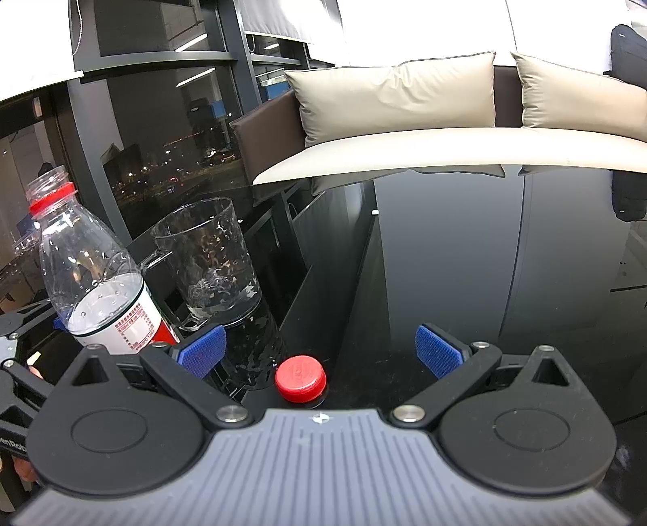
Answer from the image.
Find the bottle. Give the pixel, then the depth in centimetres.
<93, 275>, 11.7 centimeters

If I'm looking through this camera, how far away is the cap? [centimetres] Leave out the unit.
19.7

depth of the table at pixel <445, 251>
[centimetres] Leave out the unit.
30.9

